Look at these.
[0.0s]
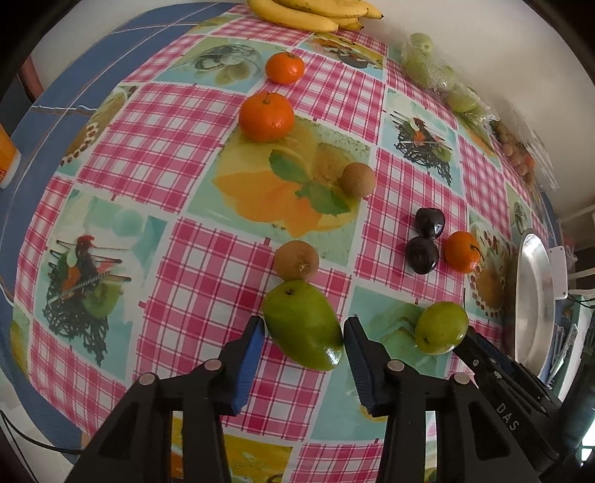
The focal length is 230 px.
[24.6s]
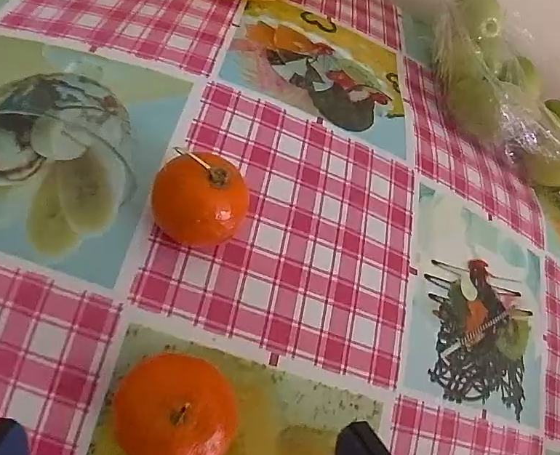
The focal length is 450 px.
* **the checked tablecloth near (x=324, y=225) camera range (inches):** 8.0
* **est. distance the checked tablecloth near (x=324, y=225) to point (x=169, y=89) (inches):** 3.8
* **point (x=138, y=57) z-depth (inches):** 8.2
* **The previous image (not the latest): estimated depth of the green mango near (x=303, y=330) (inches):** 4.0
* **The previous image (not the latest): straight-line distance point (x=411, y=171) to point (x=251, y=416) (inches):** 9.2
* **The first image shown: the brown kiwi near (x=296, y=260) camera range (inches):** 4.8
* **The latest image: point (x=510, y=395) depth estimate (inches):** 8.3
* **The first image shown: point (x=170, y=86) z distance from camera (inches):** 5.6
